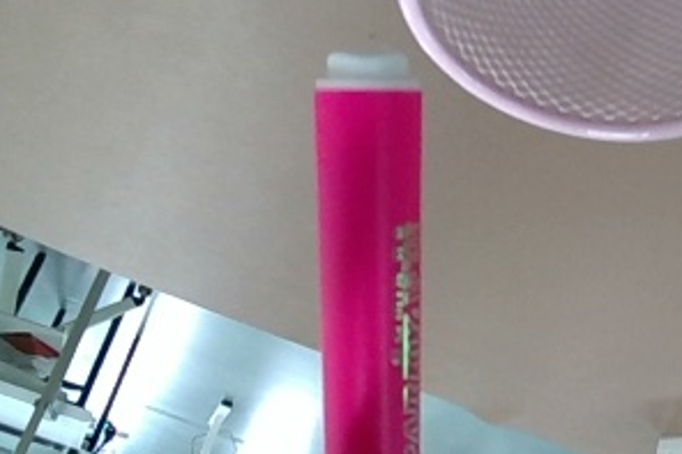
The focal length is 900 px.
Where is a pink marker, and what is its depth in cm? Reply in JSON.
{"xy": [367, 102], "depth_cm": 12.0}
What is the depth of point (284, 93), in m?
0.42
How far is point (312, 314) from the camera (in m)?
0.71
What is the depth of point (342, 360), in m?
0.13
